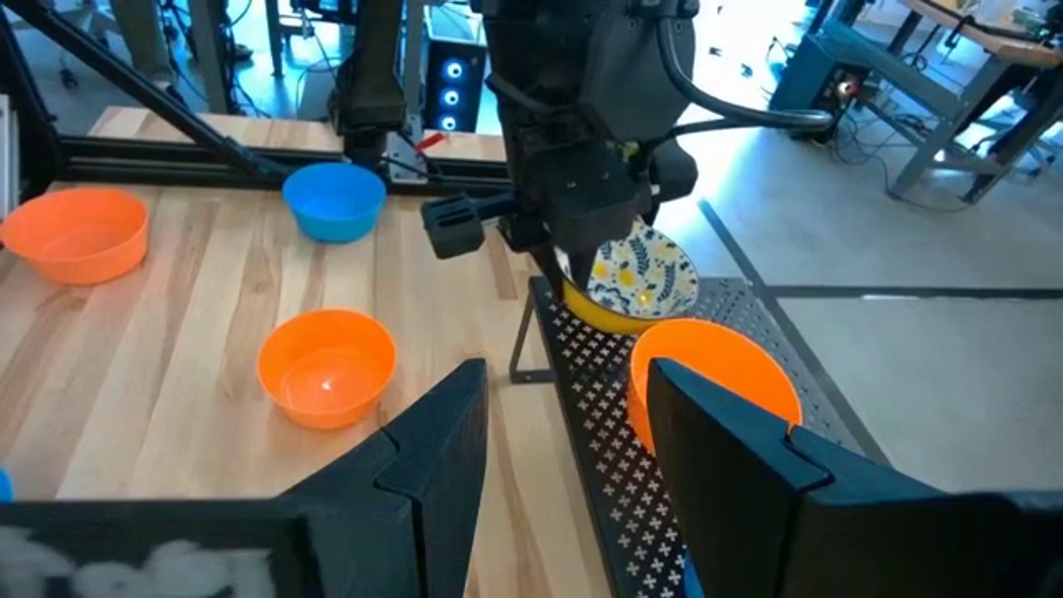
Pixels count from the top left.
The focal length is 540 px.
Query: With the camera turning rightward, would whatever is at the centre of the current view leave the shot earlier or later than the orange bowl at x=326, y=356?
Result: later
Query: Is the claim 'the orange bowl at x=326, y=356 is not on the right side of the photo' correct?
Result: yes
